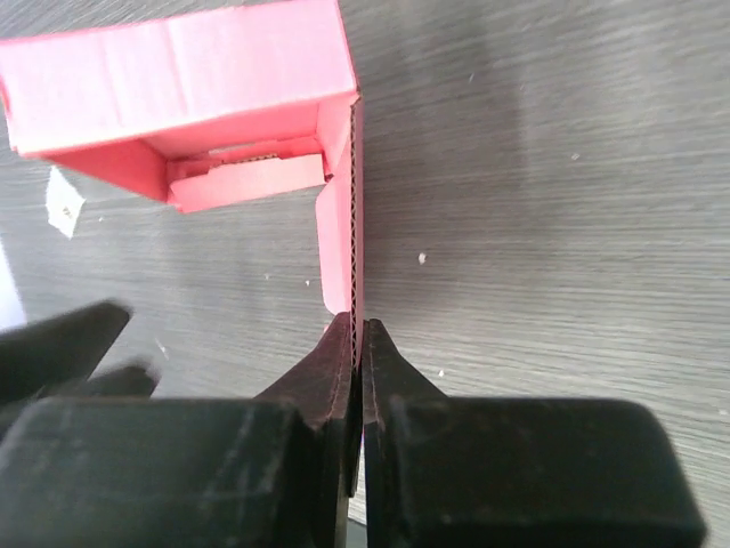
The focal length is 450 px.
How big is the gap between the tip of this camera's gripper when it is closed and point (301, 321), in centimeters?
13.8

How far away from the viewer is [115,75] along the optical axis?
4.22 inches

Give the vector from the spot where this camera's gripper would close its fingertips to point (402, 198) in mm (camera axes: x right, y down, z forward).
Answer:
(20, -55, 68)

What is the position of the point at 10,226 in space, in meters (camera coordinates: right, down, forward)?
(-0.409, -0.054, 0.508)

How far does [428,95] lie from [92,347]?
212mm

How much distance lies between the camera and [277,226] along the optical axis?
0.270 meters

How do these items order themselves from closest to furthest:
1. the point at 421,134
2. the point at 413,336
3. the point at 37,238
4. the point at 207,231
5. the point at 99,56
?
the point at 99,56, the point at 421,134, the point at 413,336, the point at 207,231, the point at 37,238

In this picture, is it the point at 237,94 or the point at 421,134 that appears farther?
the point at 421,134

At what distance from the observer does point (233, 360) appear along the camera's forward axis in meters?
0.335

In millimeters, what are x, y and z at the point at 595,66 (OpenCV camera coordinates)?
(82, -74, 159)

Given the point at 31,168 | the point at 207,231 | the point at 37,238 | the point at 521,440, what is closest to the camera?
the point at 521,440

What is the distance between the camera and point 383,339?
0.120 m

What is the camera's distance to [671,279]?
0.164 metres

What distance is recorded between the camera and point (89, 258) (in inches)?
16.55

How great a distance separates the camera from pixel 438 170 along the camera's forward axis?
203mm

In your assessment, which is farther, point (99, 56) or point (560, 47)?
point (560, 47)

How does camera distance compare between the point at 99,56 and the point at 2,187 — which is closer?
the point at 99,56

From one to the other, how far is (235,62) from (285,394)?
80 mm

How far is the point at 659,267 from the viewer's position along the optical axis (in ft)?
0.542

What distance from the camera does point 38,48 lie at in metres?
0.106

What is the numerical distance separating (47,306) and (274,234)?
1.321ft

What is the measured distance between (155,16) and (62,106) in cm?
21.9

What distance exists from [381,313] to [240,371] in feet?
0.479

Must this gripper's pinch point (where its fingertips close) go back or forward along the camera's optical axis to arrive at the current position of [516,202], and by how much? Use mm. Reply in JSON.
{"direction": "forward", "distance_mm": 38}

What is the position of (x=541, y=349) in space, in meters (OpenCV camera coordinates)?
(0.078, 0.034, 0.199)

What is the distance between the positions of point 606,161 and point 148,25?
0.155m

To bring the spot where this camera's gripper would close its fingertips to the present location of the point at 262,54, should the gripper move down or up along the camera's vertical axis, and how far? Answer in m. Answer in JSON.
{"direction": "up", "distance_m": 0.071}
